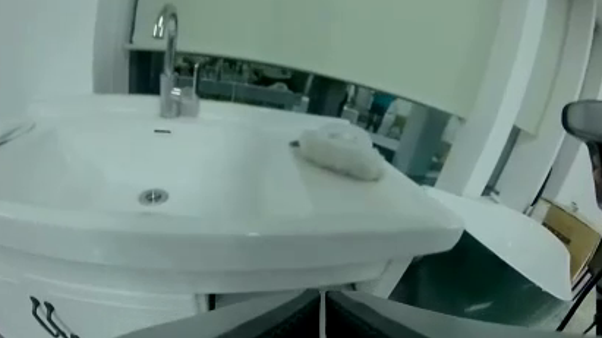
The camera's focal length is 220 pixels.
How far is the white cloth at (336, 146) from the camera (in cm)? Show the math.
Real span ~ 17.1 cm
Endpoints: (301, 135), (383, 162)
Span in the image = sqrt((383 - 301)**2 + (162 - 135)**2) = 86 px
Depth = focal length * real span / span in the image = 220 * 17.1 / 86 = 43.7 cm
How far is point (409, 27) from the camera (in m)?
0.75
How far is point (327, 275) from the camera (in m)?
0.30
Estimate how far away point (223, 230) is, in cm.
17.8
